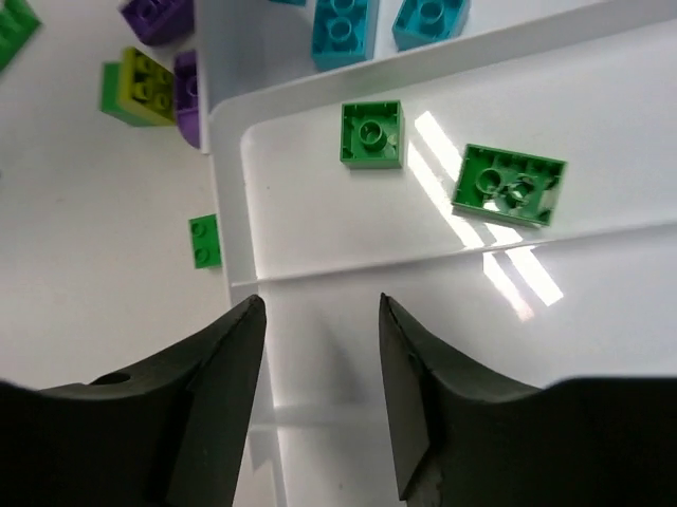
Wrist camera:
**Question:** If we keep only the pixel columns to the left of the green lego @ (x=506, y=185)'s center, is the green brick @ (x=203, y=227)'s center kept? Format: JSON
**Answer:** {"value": "yes"}

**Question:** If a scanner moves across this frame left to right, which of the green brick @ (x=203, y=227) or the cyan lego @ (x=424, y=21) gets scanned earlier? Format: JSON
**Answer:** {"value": "the green brick"}

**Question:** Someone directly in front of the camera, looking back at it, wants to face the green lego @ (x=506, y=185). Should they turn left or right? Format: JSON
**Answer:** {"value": "left"}

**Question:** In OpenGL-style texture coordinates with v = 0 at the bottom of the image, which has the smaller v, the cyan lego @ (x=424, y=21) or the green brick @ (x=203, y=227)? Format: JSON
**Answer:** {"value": "the green brick"}

